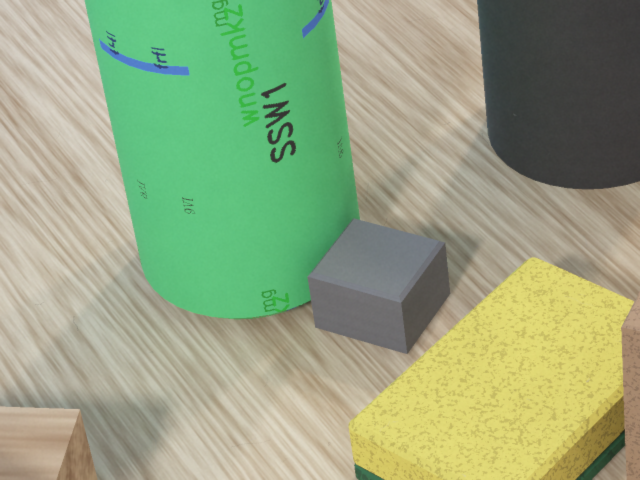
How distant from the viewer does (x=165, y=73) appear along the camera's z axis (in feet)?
2.258

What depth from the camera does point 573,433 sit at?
0.667 meters

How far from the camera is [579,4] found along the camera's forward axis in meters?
0.740

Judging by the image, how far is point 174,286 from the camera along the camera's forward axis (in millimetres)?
752

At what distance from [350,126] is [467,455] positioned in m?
0.201

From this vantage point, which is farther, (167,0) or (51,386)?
(51,386)

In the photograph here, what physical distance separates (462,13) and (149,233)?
0.196m

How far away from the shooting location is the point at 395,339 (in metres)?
0.733

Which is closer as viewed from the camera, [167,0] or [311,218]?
[167,0]

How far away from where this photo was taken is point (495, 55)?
2.550 ft

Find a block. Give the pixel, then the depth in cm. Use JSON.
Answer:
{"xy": [379, 285], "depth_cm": 72.6}

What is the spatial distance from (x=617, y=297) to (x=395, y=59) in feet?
0.612

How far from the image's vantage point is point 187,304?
0.754 metres

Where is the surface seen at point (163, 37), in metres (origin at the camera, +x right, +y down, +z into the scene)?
(-0.047, -0.061, 0.679)

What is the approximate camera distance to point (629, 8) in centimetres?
74.3

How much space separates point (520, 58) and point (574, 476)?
0.526 feet

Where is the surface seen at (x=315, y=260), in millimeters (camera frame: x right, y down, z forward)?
(-1, 7, 745)

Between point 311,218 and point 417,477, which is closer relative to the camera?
point 417,477
